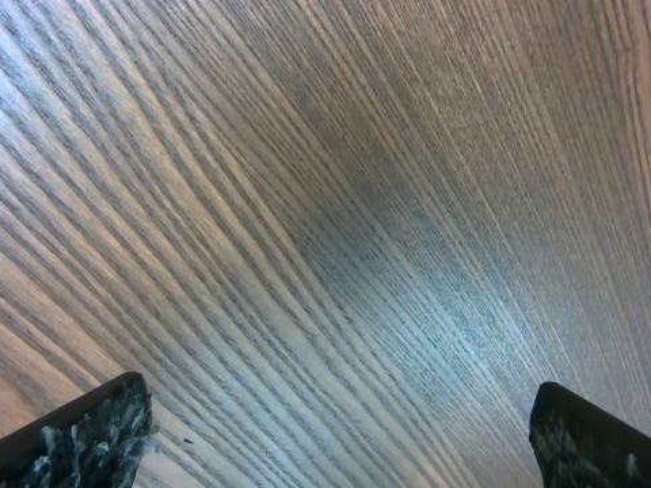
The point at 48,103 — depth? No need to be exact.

About 12 centimetres.

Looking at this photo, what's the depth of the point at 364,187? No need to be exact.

About 15 centimetres.

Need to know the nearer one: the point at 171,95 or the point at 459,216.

The point at 171,95.

